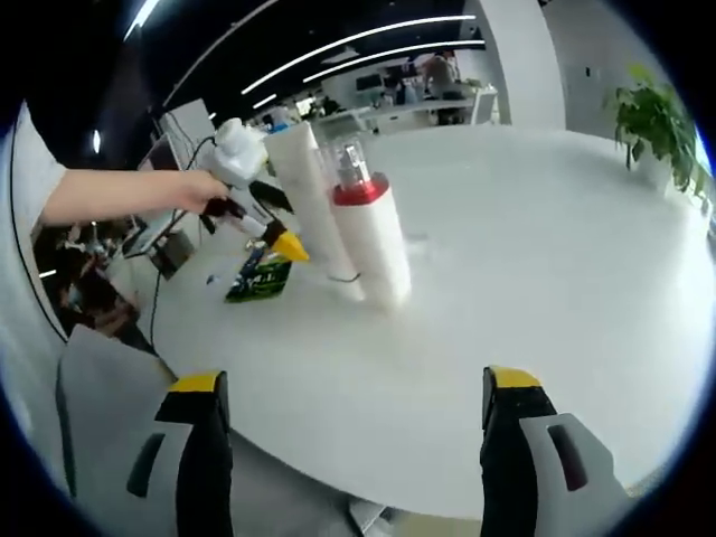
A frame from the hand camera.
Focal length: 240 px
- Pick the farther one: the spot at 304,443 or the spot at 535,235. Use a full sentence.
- For the spot at 304,443 versus the spot at 535,235, the deeper object is the spot at 535,235.
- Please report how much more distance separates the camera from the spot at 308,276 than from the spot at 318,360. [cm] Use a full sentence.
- The depth offset of the spot at 308,276 relative to the spot at 318,360 is 10.6 centimeters.
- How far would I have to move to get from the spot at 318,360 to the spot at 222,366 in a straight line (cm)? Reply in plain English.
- Straight-line distance, the spot at 318,360 to the spot at 222,366: 13.4 centimeters.
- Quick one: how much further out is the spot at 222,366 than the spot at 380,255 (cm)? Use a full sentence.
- The range offset of the spot at 222,366 beyond the spot at 380,255 is 5.0 centimeters.
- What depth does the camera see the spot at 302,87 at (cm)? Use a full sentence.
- From the lens, the spot at 302,87 is about 433.5 centimeters away.
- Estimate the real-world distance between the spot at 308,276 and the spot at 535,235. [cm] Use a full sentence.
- Measured in 3D, the distance from the spot at 308,276 to the spot at 535,235 is 31.6 centimeters.
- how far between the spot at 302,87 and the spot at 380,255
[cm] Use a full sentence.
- The actual distance between the spot at 302,87 and the spot at 380,255 is close to 611.5 centimeters.
